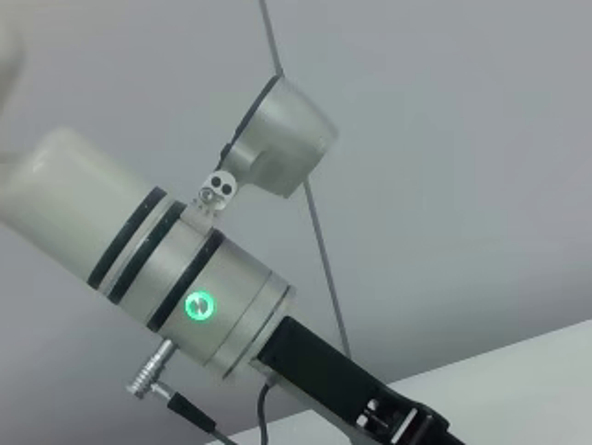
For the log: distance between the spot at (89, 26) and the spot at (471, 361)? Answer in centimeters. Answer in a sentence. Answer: The direct distance between the spot at (89, 26) and the spot at (471, 361) works out to 34.0 centimeters.
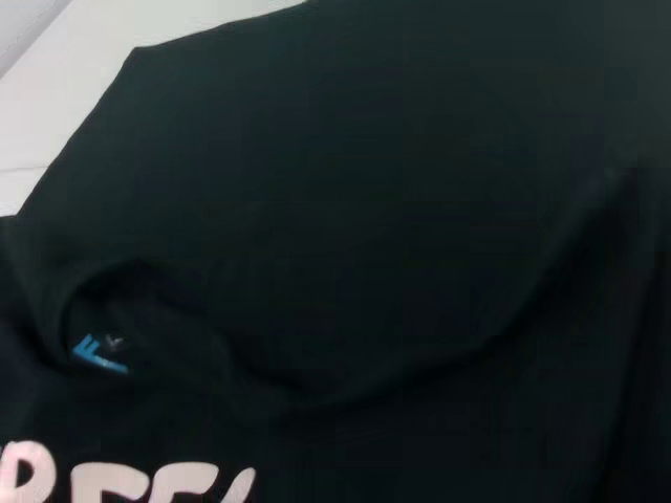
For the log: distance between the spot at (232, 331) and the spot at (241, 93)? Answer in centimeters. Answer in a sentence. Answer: The direct distance between the spot at (232, 331) and the spot at (241, 93) works out to 23.1 centimeters.
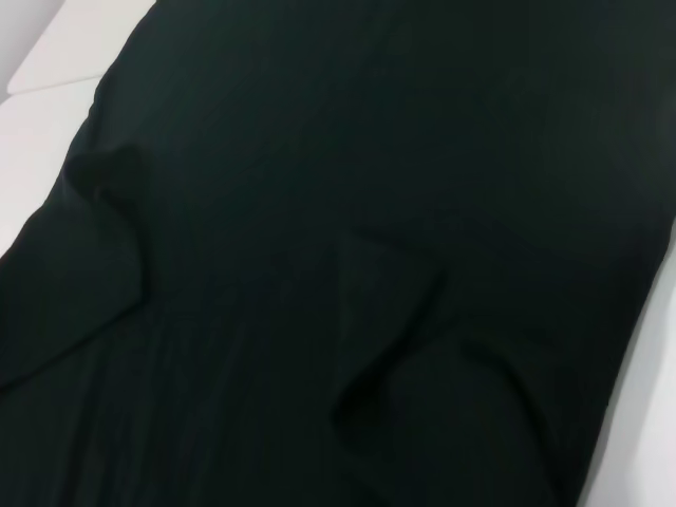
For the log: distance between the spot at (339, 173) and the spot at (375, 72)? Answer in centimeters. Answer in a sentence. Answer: The direct distance between the spot at (339, 173) and the spot at (375, 72) works out to 7.2 centimeters.
